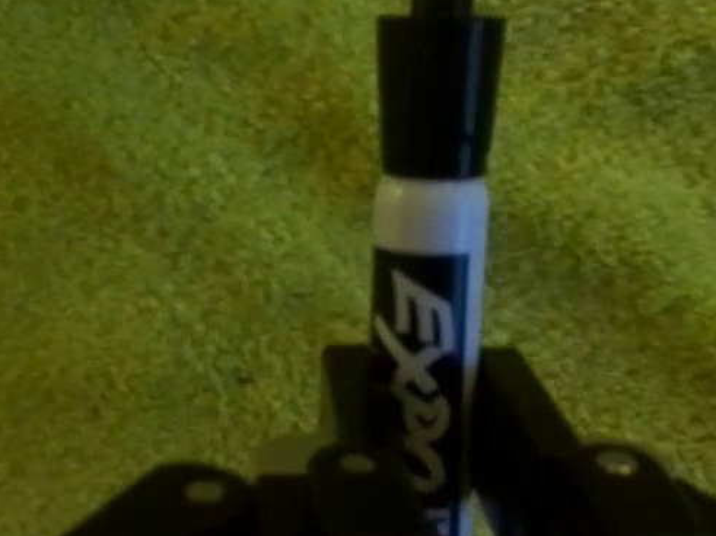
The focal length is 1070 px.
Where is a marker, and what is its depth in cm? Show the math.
Position in the image: (438, 42)
Edge pixels: (373, 265), (483, 268)
Span in the image = √((483 - 373)² + (268 - 265)²) = 110 px
Actual span ≈ 1.6 cm
Depth = focal length × actual span / span in the image = 1070 × 1.6 / 110 = 15.6 cm
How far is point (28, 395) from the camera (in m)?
0.24
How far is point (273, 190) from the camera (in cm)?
21.9
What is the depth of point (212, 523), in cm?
11.4
